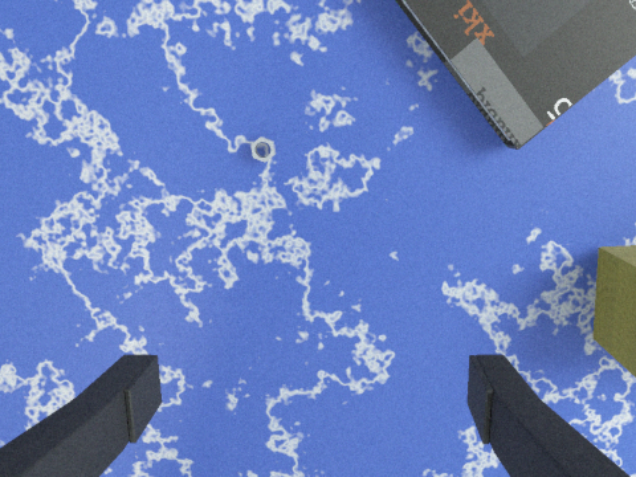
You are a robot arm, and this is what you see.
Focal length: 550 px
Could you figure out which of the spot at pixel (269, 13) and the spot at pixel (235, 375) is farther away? the spot at pixel (235, 375)
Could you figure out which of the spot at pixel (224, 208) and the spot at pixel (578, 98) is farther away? the spot at pixel (224, 208)
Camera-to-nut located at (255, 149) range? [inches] 9.4 inches
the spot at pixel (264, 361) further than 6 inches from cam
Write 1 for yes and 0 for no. 1
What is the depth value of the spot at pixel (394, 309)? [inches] 10.1 inches
